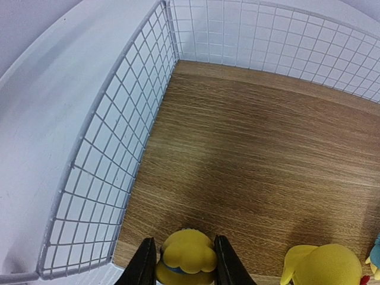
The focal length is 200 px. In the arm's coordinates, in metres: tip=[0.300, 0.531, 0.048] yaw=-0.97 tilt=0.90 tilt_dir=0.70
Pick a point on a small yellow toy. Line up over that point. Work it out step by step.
Small yellow toy: pixel (187, 256)
Spot straight below the gripper: (184, 247)
Offset right in the image ≈ 0.003 m
Offset up in the image ≈ -0.003 m
Image right, in the arm's axes = (cos(yaw), sin(yaw)) = (cos(-0.97), sin(-0.97)) = (0.565, -0.825)
Image up, in the arm's axes = (-sin(yaw), cos(yaw)) = (0.825, 0.565)
Move = offset right * image right + offset up * image up = 0.003 * (0.565, -0.825) + (-0.003) * (0.825, 0.565) = (-0.001, -0.004) m
New position = tip + move = (0.300, 0.531) + (-0.001, -0.004) = (0.299, 0.527) m
Distance to move = sqrt((-0.001)^2 + (-0.004)^2) = 0.004 m
Lined up before moving (within 0.02 m)? 0.004 < 0.02, so yes
